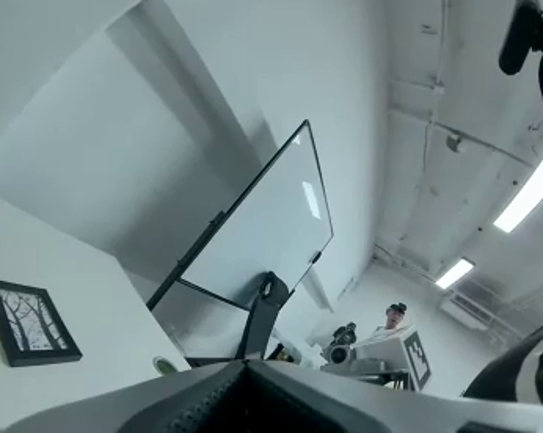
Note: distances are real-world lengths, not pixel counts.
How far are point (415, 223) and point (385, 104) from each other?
235.3 centimetres

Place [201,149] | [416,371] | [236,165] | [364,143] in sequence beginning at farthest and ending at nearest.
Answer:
[364,143] → [236,165] → [201,149] → [416,371]

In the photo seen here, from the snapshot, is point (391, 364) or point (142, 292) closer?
point (391, 364)

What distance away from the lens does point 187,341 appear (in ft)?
5.081

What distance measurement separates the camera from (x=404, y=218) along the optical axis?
363.7cm

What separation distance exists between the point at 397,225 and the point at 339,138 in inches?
109.05

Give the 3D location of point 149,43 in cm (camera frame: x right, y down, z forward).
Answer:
(-40.9, -63.9, 69.5)

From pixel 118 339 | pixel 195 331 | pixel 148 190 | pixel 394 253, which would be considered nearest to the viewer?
pixel 118 339

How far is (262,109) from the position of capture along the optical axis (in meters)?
1.058

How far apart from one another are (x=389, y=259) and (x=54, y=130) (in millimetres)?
5587

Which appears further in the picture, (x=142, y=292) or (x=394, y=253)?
(x=394, y=253)

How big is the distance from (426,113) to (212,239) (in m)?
2.302

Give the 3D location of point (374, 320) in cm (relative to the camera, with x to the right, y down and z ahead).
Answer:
(224.3, 216.2, 461.6)

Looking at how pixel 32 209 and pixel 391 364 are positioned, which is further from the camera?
pixel 32 209

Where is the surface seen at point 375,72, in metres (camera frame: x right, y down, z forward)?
(0.871, -1.186, 1.785)

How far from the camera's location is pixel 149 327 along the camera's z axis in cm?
50.4

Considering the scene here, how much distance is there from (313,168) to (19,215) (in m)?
1.262

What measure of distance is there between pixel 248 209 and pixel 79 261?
676 mm

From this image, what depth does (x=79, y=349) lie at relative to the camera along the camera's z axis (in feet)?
0.832

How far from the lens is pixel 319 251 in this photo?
1.943 m

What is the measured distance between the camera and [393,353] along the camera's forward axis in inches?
7.65

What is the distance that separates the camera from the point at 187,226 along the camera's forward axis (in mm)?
1167

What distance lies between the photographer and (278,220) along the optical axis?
49.12 inches
